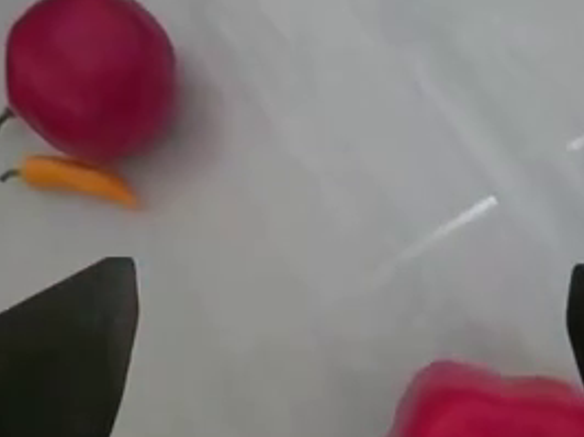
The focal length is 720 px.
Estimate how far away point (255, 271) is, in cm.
28.0
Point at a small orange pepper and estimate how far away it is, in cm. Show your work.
Pixel: (49, 172)
Opposite edges: (18, 167), (132, 190)
Span in the image = √((132 - 18)² + (190 - 167)²) = 116 px
Physical span ≈ 5.1 cm
Distance from the camera = focal length · physical span / span in the image = 720 · 5.1 / 116 = 31.7 cm
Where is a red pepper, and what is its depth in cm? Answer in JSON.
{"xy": [481, 422], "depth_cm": 18.4}
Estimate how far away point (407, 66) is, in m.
0.29
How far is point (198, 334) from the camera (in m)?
0.28
